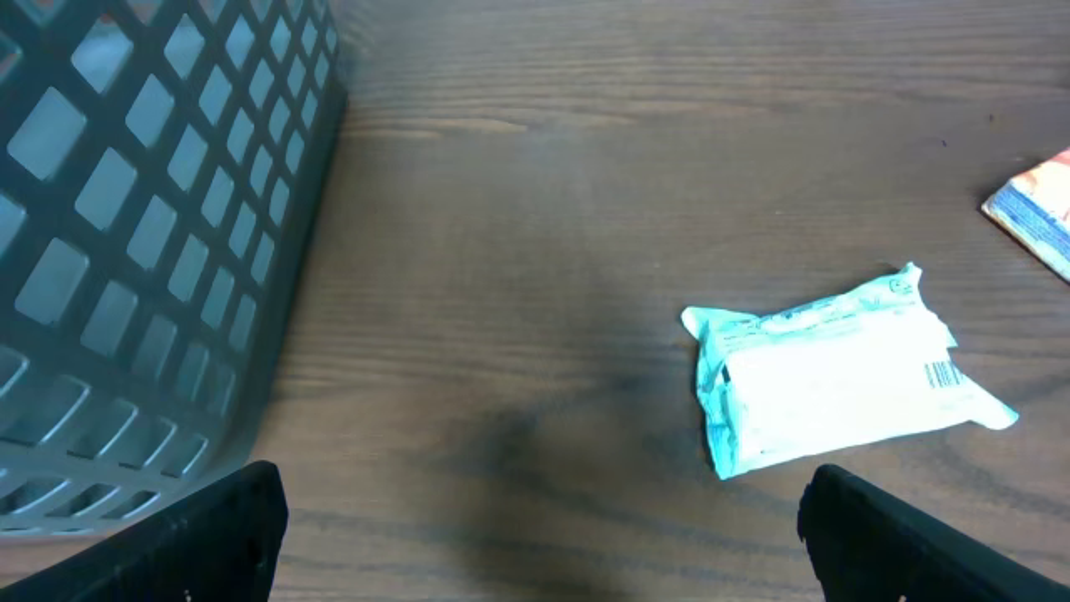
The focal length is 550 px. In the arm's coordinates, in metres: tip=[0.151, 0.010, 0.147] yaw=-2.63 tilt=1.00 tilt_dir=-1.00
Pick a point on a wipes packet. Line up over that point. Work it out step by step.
Wipes packet: at (830, 375)
Where the gripper would land: (573, 573)
Offset right in the image ≈ 0.116 m
Offset up in the image ≈ 0.076 m
Image right, in the arm's axes = (cos(yaw), sin(yaw)) = (cos(-2.63), sin(-2.63)) = (-0.872, -0.490)
Image up, in the arm's axes = (-sin(yaw), cos(yaw)) = (0.490, -0.872)
Move = offset right × image right + offset up × image up = 0.116 × (-0.872, -0.490) + 0.076 × (0.490, -0.872) = (-0.064, -0.123) m
Goal = tip + move = (0.151, 0.010) + (-0.064, -0.123) = (0.087, -0.113) m
Distance to move = √((-0.064)² + (-0.123)²) = 0.139 m
Lined up before moving (within 0.02 m)? 0.139 ≥ 0.02, so no
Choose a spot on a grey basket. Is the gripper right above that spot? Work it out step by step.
Grey basket: at (173, 97)
Where the gripper would land: (573, 573)
Offset right in the image ≈ -0.138 m
Offset up in the image ≈ 0.147 m
Image right, in the arm's axes = (cos(yaw), sin(yaw)) = (cos(-2.63), sin(-2.63)) = (-0.872, -0.490)
Image up, in the arm's axes = (-sin(yaw), cos(yaw)) = (0.490, -0.872)
Move = offset right × image right + offset up × image up = -0.138 × (-0.872, -0.490) + 0.147 × (0.490, -0.872) = (0.192, -0.061) m
Goal = tip + move = (0.151, 0.010) + (0.192, -0.061) = (0.343, -0.051) m
Distance to move = √(0.192² + (-0.061)²) = 0.201 m
Lined up (within 0.02 m)? 0.201 ≥ 0.02, so no
